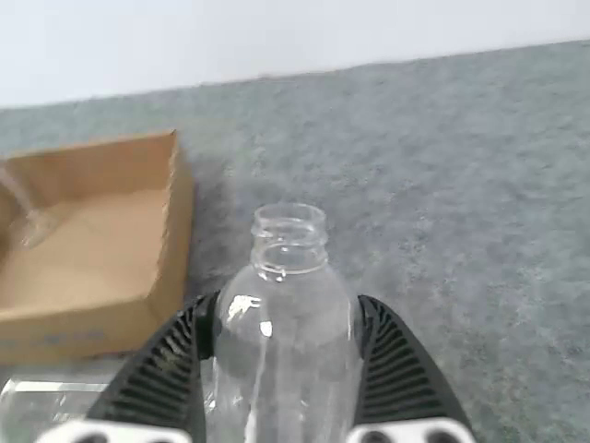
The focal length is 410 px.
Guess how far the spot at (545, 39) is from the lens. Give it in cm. Looks like 46.4 centimetres.
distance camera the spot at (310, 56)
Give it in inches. Depth: 18.9 inches.
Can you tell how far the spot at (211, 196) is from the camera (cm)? 34.1 centimetres.
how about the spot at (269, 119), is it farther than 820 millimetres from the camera no
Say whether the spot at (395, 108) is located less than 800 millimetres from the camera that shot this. yes
